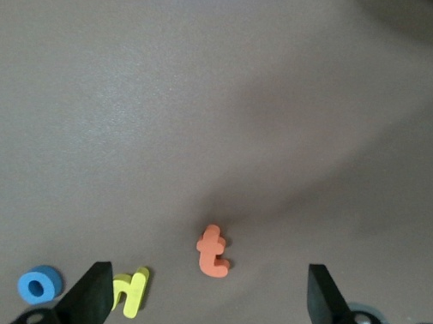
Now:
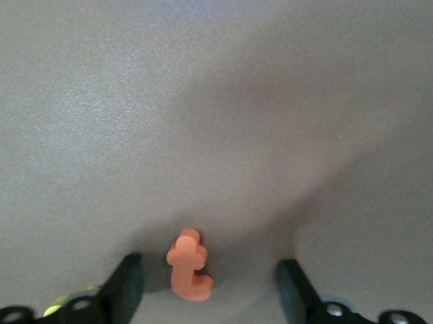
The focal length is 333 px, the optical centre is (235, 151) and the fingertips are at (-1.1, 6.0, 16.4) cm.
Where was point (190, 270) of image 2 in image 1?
[213, 255]
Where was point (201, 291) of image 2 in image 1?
[222, 270]
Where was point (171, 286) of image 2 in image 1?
[199, 265]
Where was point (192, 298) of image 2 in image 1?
[214, 275]
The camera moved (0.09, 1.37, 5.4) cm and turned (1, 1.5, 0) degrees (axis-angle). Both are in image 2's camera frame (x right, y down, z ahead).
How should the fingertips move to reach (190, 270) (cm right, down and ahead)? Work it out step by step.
In image 1: (213, 255)
Lens distortion: small
With the camera's turn undone = (213, 255) rotated by (-1, -1.5, 0) degrees = (204, 262)
Parallax in x = 204 - 190 = 14 px
Pixels from centre = 204 - 235 = -31 px
Depth = (focal length * move right - pixels from centre * move ahead) / parallax = (333 * 0.09 - (-31) * 5.4) / 14 = (29.97 - (-167.4)) / 14 = 197.37 / 14 = 14.1 cm
Right of the camera = (x - centre x) * depth / focal length = (190 - 235) * 14.1 / 333 = -1.9 cm
Down from the camera = (y - centre y) * depth / focal length = (270 - 151) * 14.1 / 333 = 5.0 cm
From the fingertips = (right, down, depth) - fingertips = (-1.9, 5.0, 14.1) - (-1.1, 6.0, 16.4) = (-0.8, -1.0, -2.3) cm
If I closed now, would that point be between the fingertips? maybe
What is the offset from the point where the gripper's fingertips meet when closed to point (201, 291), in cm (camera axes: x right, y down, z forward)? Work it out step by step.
In image 1: (222, 270)
Lens distortion: small, but the point shifts too little to triangulate reliably
Depth: about 14.4 cm
Right of the camera = (x - centre x) * depth / focal length = (201 - 235) * 14.4 / 333 = -1.5 cm
Down from the camera = (y - centre y) * depth / focal length = (291 - 151) * 14.4 / 333 = 6.1 cm
From the fingertips = (right, down, depth) - fingertips = (-1.5, 6.1, 14.4) - (-1.1, 6.0, 16.4) = (-0.4, 0.1, -2.0) cm
If I closed now, would that point be between the fingertips? yes
